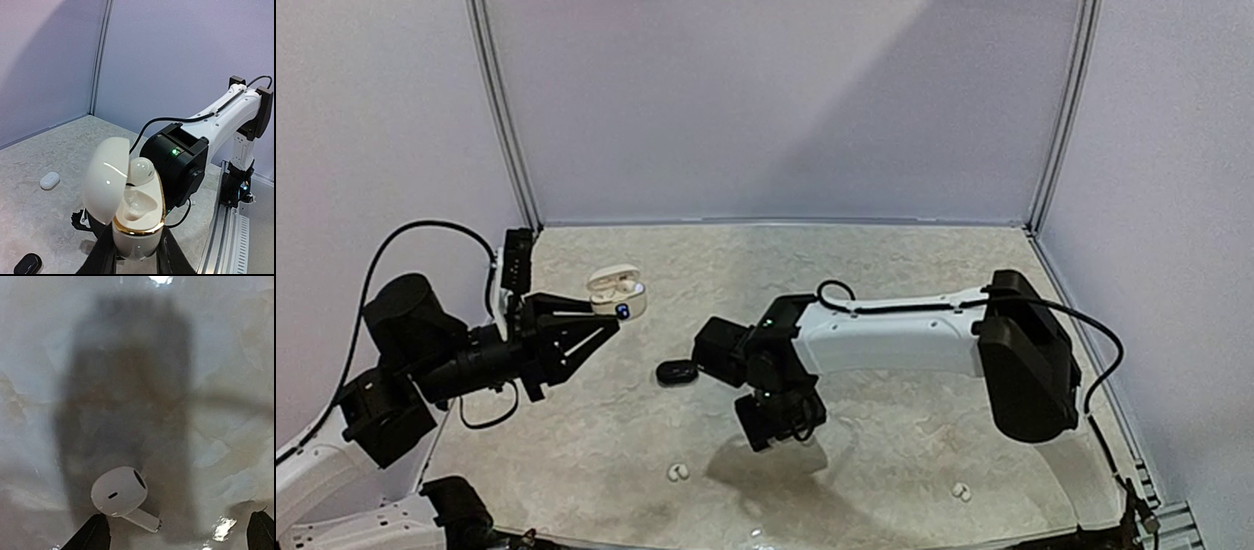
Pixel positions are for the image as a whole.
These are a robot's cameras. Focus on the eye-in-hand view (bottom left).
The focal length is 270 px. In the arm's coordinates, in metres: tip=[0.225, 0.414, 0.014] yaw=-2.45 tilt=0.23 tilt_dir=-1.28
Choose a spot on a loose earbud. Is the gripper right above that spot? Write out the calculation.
Loose earbud: at (120, 492)
Spot straight below the gripper: (177, 520)
Offset right in the picture: about -0.020 m
Offset up in the picture: about 0.018 m
Picture right, in the arm's axes = (cos(yaw), sin(yaw)) = (cos(-2.45), sin(-2.45)) = (-0.770, -0.638)
Picture up, in the arm's axes = (-sin(yaw), cos(yaw)) = (0.638, -0.770)
Move = offset right * picture right + offset up * picture up = -0.020 * (-0.770, -0.638) + 0.018 * (0.638, -0.770) = (0.027, -0.001) m
New position = tip + move = (0.225, 0.414) + (0.027, -0.001) = (0.252, 0.413) m
Distance to move = sqrt(0.027^2 + (-0.001)^2) = 0.027 m
Lined up (within 0.02 m)? 0.027 >= 0.02, so no
